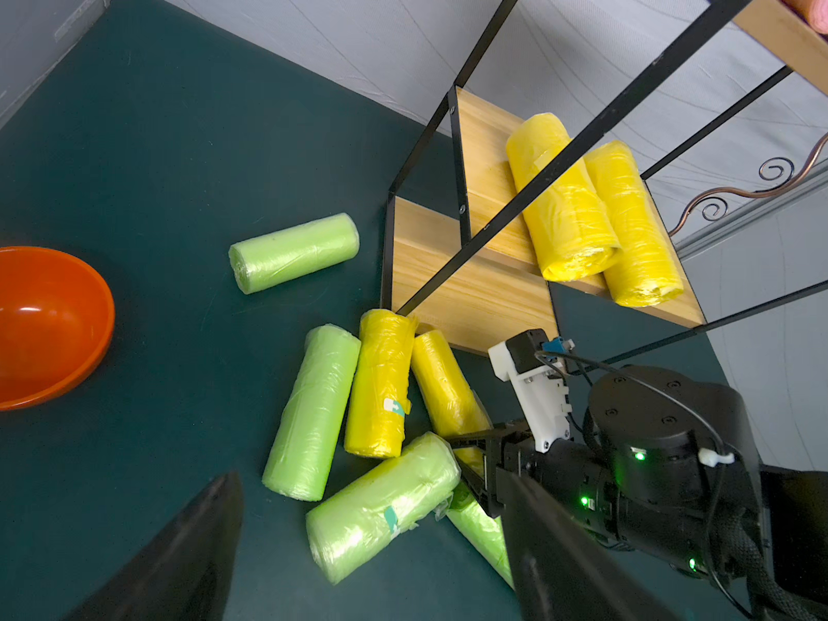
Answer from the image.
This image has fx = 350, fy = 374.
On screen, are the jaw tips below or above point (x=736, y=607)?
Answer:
above
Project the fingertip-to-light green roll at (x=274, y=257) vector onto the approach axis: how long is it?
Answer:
26.9 cm
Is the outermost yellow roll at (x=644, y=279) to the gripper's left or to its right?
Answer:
right
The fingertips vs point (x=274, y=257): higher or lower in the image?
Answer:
lower
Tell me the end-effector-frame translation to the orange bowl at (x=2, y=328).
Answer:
left 27.6 cm, down 4.6 cm and forward 15.9 cm
